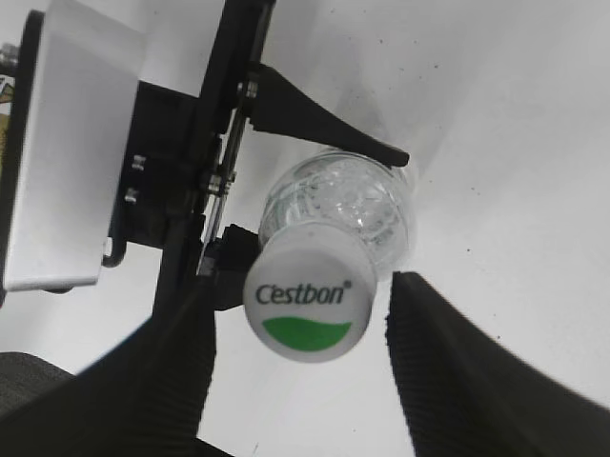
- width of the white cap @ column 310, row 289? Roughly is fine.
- ~29mm
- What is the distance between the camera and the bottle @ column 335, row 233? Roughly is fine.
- ~111mm
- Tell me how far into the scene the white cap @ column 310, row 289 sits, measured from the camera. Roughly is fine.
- ~104mm
